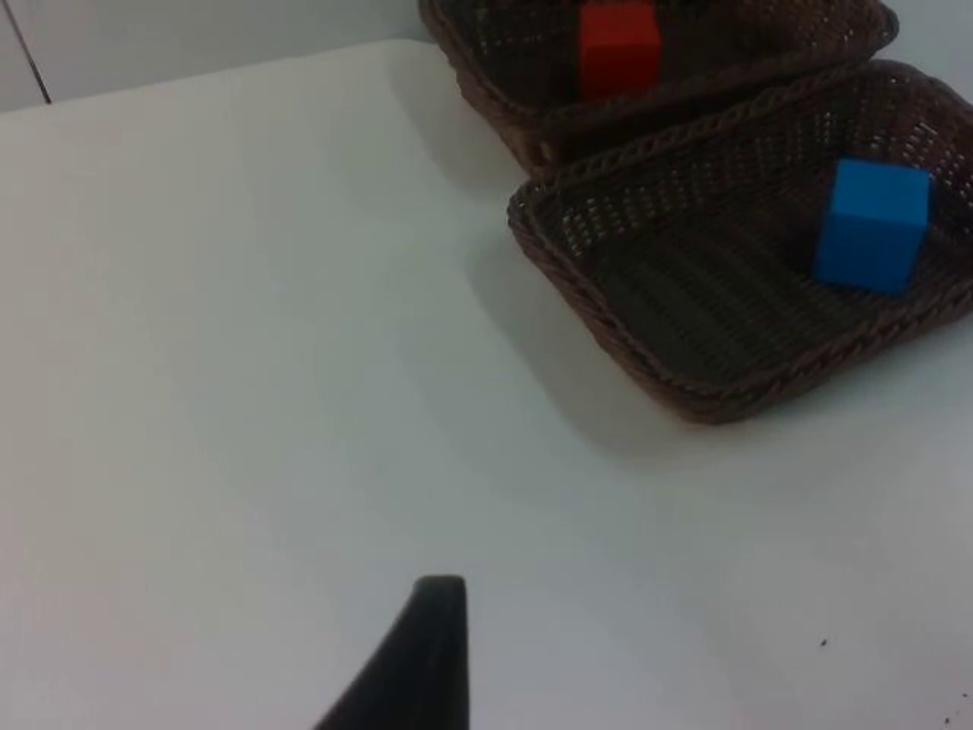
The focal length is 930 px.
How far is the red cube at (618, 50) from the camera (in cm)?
60.9
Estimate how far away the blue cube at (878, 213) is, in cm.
50.2
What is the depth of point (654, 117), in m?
0.581
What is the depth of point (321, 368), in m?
0.527
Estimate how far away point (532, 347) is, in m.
0.534
